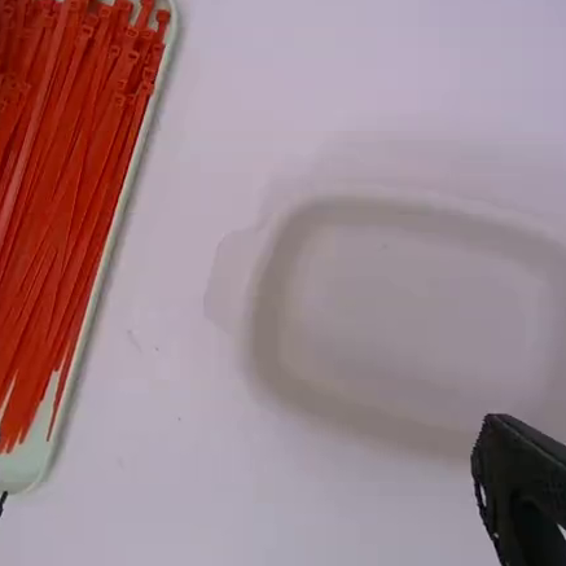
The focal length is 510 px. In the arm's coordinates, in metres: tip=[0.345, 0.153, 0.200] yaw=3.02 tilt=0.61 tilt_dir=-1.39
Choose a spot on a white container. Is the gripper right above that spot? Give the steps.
White container: at (426, 320)
Where the gripper would land: (314, 362)
Offset right in the picture ≈ 0.069 m
Offset up in the picture ≈ 0.024 m
Picture right, in the arm's axes = (cos(yaw), sin(yaw)) = (cos(3.02), sin(3.02)) = (-0.993, 0.121)
Picture up, in the arm's axes = (-sin(yaw), cos(yaw)) = (-0.121, -0.993)
Move = offset right × picture right + offset up × picture up = 0.069 × (-0.993, 0.121) + 0.024 × (-0.121, -0.993) = (-0.071, -0.015) m
Goal = tip + move = (0.345, 0.153) + (-0.071, -0.015) = (0.274, 0.138) m
Length of the move = √((-0.071)² + (-0.015)²) = 0.073 m
Lined up (within 0.02 m)? 0.073 ≥ 0.02, so no
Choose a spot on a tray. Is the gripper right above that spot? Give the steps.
Tray: at (22, 465)
Where the gripper would land: (314, 362)
Offset right in the picture ≈ -0.207 m
Offset up in the picture ≈ -0.073 m
Picture right, in the arm's axes = (cos(yaw), sin(yaw)) = (cos(3.02), sin(3.02)) = (-0.993, 0.121)
Picture up, in the arm's axes = (-sin(yaw), cos(yaw)) = (-0.121, -0.993)
Move = offset right × picture right + offset up × picture up = -0.207 × (-0.993, 0.121) + (-0.073) × (-0.121, -0.993) = (0.214, 0.047) m
Goal = tip + move = (0.345, 0.153) + (0.214, 0.047) = (0.559, 0.200) m
Length of the move = √(0.214² + 0.047²) = 0.219 m
Lined up (within 0.02 m)? 0.219 ≥ 0.02, so no
